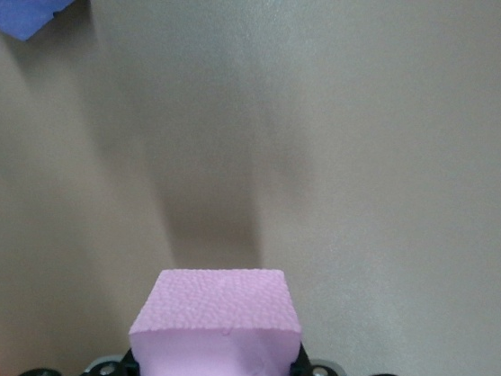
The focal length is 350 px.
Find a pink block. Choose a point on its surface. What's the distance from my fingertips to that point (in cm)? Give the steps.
Where the fingertips would meet: pixel (221, 351), depth ≈ 16.4 cm
Pink block: pixel (216, 333), depth ≈ 11.8 cm
Forward = object depth - fingertip depth = 11.8 - 16.4 = -4.6 cm
Right of the fingertips ≈ 0.1 cm
Down from the fingertips ≈ -2.4 cm
Total distance = √(forward² + right² + down²) = √((-4.6)² + 0.1² + (-2.4)²) = 5.2 cm
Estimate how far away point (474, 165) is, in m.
0.22
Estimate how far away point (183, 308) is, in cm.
13.3
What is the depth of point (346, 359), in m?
0.26
